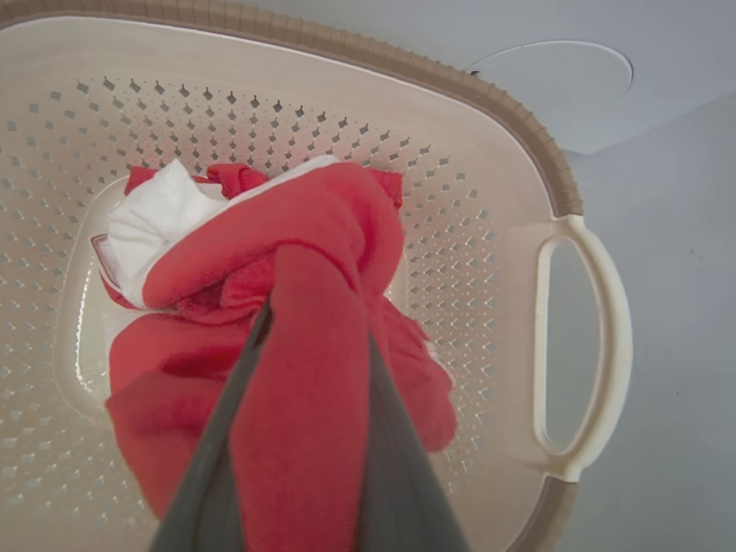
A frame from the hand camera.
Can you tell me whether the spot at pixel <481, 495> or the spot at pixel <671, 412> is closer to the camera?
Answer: spot at pixel <481, 495>
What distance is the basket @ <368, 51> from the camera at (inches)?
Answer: 7.0
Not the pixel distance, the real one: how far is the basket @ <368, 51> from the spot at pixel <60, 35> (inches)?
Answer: 5.6
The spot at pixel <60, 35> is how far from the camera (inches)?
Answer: 6.0
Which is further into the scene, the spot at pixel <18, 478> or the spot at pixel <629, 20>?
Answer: spot at pixel <629, 20>
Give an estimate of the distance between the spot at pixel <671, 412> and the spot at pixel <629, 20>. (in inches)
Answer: 13.7
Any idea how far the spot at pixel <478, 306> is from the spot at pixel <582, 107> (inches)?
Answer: 6.6
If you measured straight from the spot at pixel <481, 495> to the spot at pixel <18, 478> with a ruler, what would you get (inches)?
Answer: 8.8
